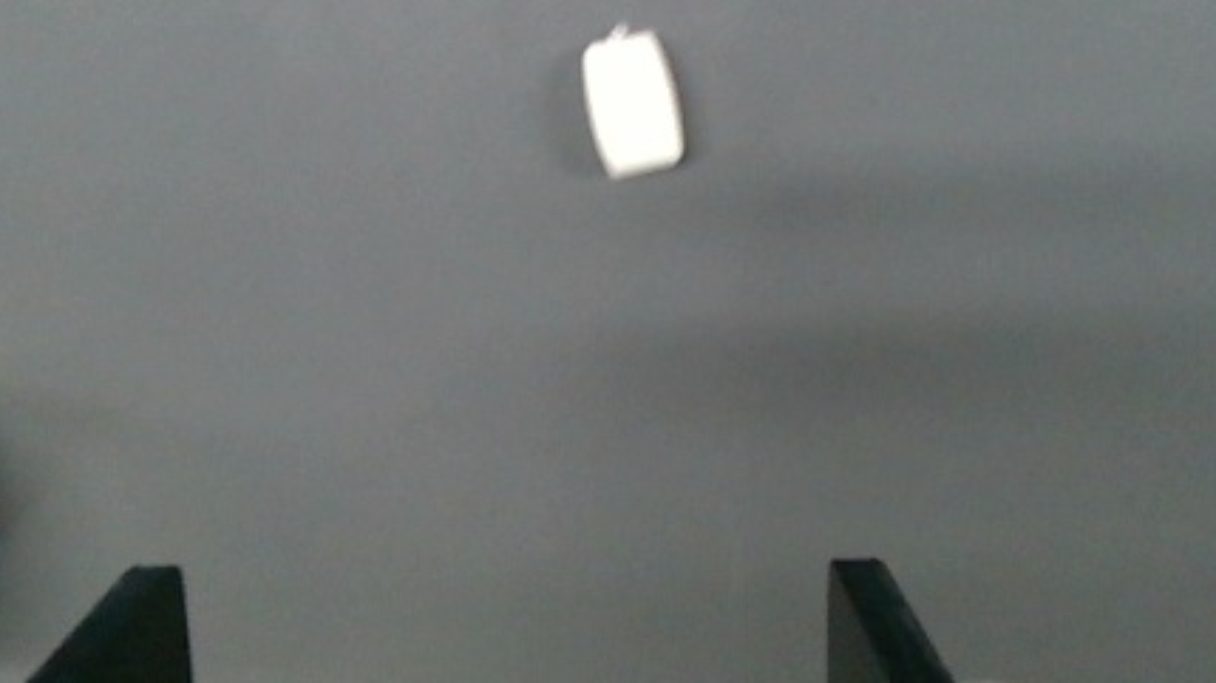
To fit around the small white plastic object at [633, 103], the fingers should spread four centimetres.
